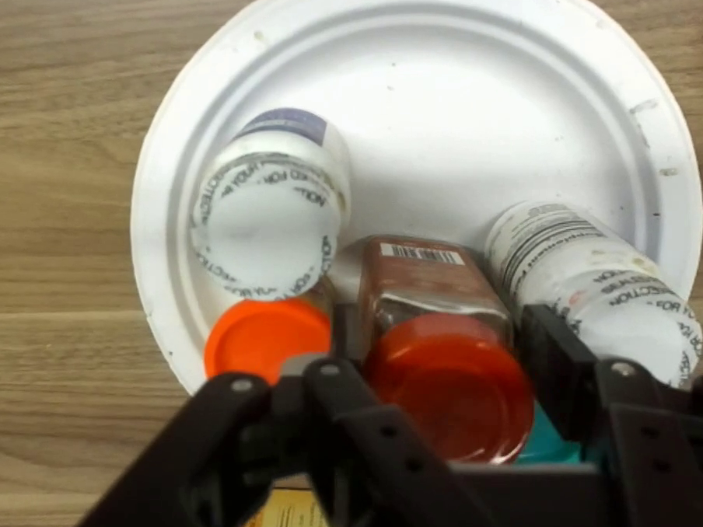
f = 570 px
Query: I'd like to know the distance between pixel (190, 251) and the red-capped jar at pixel (444, 359).
Result: 12.9 centimeters
Query: I'd like to know the distance between pixel (252, 146) and pixel (495, 414).
Result: 9.7 centimeters
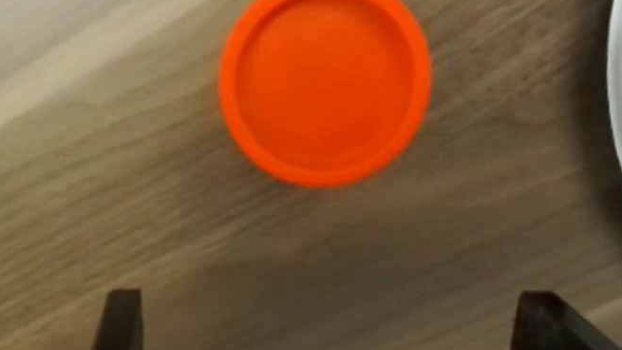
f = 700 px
Query: I'd like to know the distance between the orange lid at pixel (325, 81) and pixel (241, 52).
Result: 2.2 centimeters
Query: I'd like to know the distance between pixel (608, 11) and pixel (60, 42).
Result: 16.8 centimeters
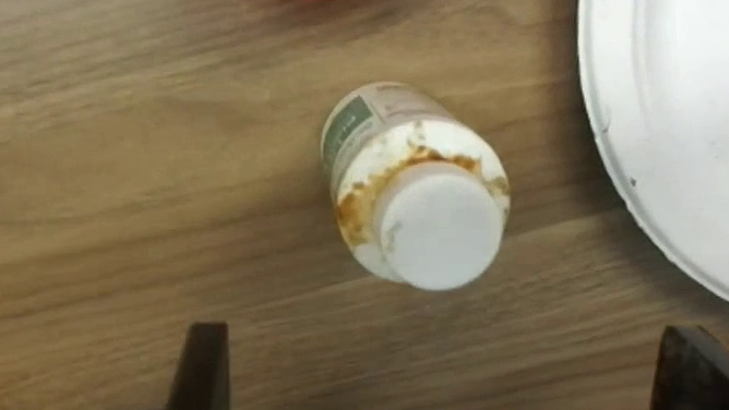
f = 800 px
Query: I'd like to know the distance between pixel (71, 193) and the green-labelled bottle at pixel (416, 189).
Result: 14.0 centimeters
Query: I'd like to know the distance between pixel (320, 41) and pixel (39, 47).
Result: 8.8 centimeters
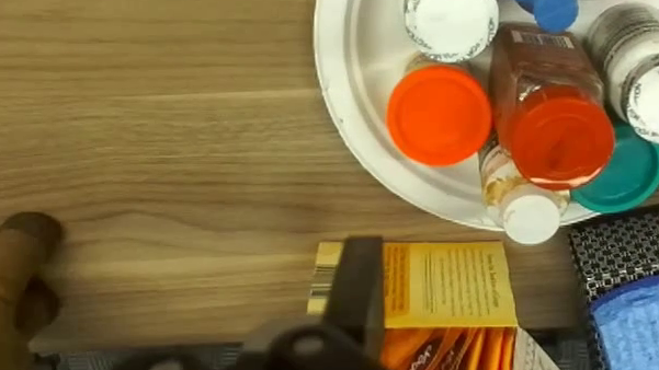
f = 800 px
Query: I'd like to know the distance between the orange-lidded tub at pixel (438, 115) and the red-lidded jar at pixel (556, 133).
Result: 6.9 centimeters
Query: I'd like to know the distance between pixel (148, 134) and the small white-capped bottle at pixel (526, 205).
Result: 21.8 centimeters
